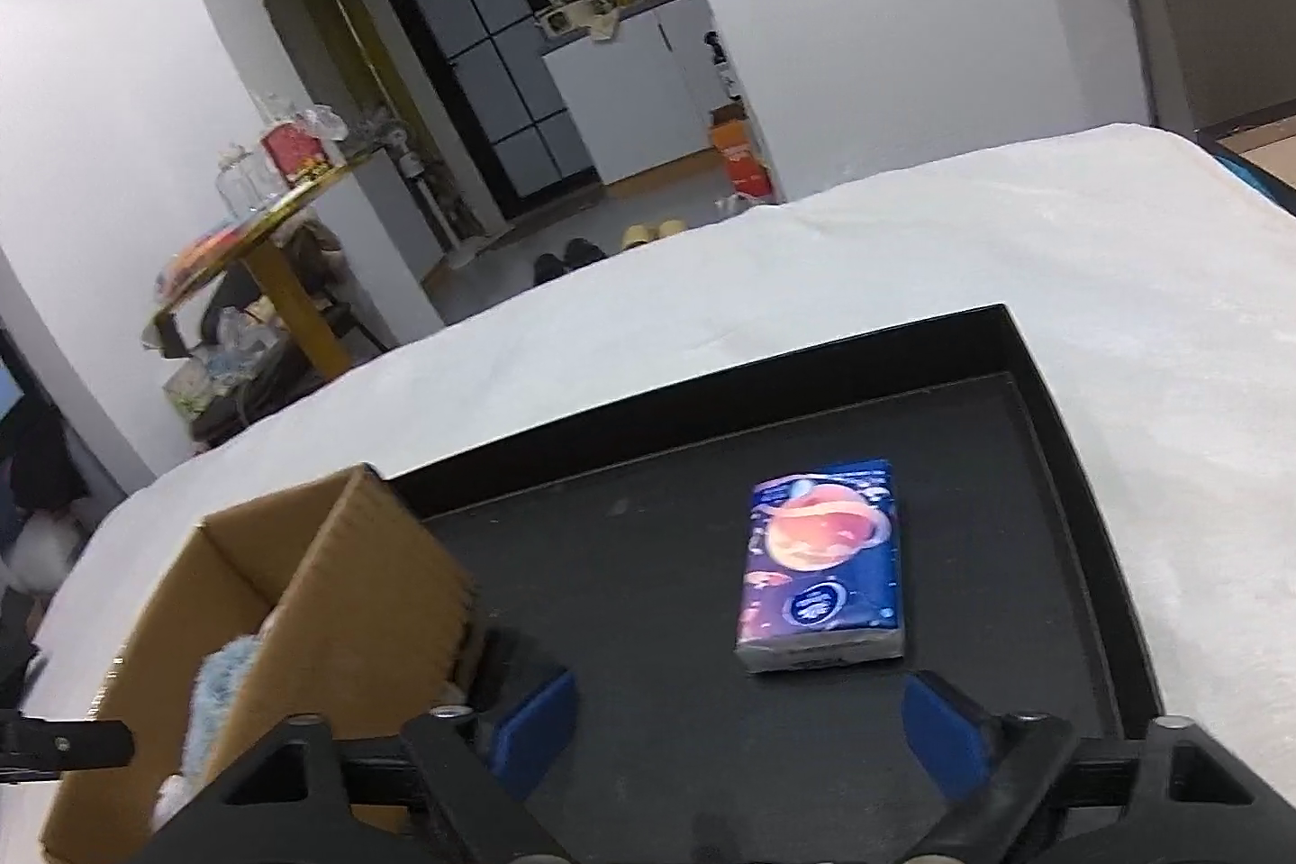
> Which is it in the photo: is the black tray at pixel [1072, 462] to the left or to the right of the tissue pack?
right
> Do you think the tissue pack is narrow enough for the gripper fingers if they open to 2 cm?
no
